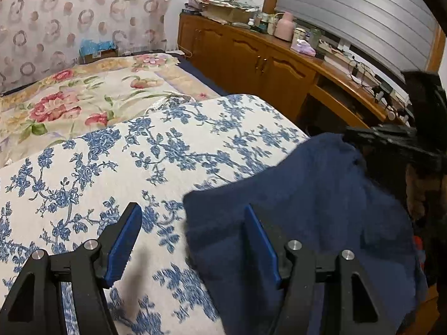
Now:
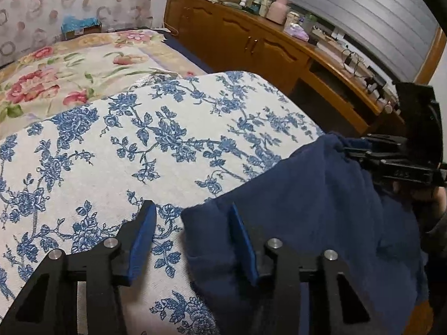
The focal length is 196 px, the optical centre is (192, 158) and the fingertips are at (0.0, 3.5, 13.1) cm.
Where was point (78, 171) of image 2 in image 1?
[105, 176]
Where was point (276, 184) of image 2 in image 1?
[259, 184]
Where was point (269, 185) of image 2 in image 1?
[251, 185]
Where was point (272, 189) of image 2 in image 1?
[254, 188]
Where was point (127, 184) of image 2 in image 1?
[142, 185]
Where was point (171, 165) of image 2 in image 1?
[176, 172]
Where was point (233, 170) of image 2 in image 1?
[225, 176]
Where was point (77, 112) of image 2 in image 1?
[103, 132]
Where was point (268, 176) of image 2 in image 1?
[253, 178]
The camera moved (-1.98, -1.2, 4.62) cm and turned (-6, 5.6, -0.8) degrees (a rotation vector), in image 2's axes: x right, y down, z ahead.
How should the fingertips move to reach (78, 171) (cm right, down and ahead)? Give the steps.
Match in image 1: (105, 176)
Lens distortion: large, but it mostly cancels out here
Corrected for the turn = (105, 176) rotated by (6, -5.6, 0.8) degrees = (81, 154)
Disparity in y = 154 - 171 = -17 px
Pixels from centre = 154 - 158 = -4 px
Depth = (focal length * move down - pixels from centre * move ahead) / disparity = (196 * (-1.2) - (-4) * 4.62) / (-17) = (-235.2 - (-18.48)) / (-17) = -216.72 / (-17) = 12.7 cm
Right of the camera ~ -8.5 cm
Down from the camera ~ 0.9 cm
Offset = (right, down, depth) - fingertips = (-8.5, 0.9, 12.7) - (0.0, 3.5, 13.1) = (-8.5, -2.6, -0.4) cm
Would closing now pinch that exact spot? no
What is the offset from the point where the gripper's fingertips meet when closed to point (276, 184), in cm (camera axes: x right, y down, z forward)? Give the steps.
Match in image 1: (259, 184)
Lens distortion: too large to triangulate
Depth ~ 13.1 cm
Right of the camera ~ 6.1 cm
Down from the camera ~ 1.9 cm
Offset = (right, down, depth) - fingertips = (6.1, 1.9, 13.1) - (0.0, 3.5, 13.1) = (6.1, -1.6, 0.0) cm
Would closing now pinch that exact spot? no
